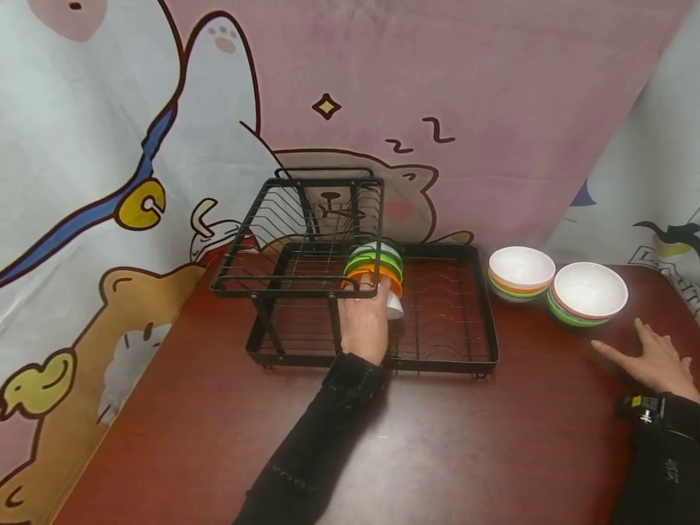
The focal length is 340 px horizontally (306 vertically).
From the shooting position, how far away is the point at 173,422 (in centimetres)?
56.2

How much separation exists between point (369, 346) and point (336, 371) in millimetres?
58

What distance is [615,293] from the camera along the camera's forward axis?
20.79 inches

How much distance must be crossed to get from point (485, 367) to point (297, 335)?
346 mm

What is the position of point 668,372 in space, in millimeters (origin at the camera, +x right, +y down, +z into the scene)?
(464, 178, 448)

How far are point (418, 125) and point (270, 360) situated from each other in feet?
1.578

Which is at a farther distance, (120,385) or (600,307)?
(120,385)

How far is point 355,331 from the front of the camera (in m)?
0.492

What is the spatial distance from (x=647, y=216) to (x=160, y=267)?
0.905m

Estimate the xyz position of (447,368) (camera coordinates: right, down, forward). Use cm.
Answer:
(15.9, 19.1, 53.6)

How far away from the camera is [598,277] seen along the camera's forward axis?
21.09 inches

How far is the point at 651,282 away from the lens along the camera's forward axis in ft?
2.159

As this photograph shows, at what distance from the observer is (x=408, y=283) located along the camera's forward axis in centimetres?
70.7

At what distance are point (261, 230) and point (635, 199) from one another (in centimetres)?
76.9

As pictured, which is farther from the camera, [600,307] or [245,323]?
[245,323]

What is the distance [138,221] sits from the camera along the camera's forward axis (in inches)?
22.53

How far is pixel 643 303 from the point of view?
0.636 metres

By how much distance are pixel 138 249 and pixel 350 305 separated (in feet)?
1.203

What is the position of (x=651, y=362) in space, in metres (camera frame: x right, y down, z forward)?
(0.460, 0.169, 0.473)

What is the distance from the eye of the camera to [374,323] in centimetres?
49.4
